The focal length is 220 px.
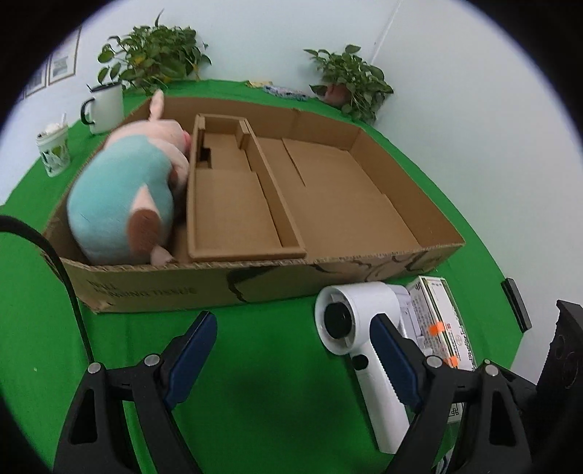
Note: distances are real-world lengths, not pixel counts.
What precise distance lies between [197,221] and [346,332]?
147mm

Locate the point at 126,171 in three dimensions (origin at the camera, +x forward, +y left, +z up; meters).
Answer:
(0.107, 0.108, 0.051)

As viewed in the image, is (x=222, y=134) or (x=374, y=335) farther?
(x=222, y=134)

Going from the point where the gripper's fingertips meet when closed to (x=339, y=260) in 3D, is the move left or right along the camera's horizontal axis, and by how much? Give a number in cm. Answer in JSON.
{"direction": "right", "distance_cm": 3.3}

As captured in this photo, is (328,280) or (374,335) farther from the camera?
(328,280)

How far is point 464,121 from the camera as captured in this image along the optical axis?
509mm

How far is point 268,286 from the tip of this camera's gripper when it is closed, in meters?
0.039

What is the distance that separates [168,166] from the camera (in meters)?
0.142

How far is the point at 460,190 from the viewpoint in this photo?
59.0 centimetres

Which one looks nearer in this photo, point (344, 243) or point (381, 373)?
point (381, 373)

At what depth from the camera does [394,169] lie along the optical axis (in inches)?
14.48

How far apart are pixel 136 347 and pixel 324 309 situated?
160 millimetres

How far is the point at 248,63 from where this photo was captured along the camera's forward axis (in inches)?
30.93

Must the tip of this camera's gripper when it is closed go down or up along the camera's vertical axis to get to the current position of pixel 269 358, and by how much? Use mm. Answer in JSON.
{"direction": "down", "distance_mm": 51}

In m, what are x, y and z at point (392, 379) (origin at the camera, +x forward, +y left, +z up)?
(0.075, -0.041, -0.053)

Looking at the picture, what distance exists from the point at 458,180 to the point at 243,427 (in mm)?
851

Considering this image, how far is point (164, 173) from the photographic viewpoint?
138mm

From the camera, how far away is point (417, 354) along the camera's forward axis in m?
0.071

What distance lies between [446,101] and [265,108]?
72.5cm

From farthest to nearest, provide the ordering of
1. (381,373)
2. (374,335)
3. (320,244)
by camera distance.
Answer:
(320,244) > (381,373) > (374,335)

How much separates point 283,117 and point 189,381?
438 mm

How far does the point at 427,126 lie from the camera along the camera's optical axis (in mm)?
663

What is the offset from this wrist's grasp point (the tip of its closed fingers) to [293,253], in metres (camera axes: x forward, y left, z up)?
(0.017, 0.000, 0.034)

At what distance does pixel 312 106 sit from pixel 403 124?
0.410 meters

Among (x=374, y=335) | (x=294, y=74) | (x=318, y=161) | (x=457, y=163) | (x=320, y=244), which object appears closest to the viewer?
(x=374, y=335)

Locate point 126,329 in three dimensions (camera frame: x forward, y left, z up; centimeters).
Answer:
(13.3, 13.4, -6.2)

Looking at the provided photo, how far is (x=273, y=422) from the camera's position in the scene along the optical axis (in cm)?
13.0
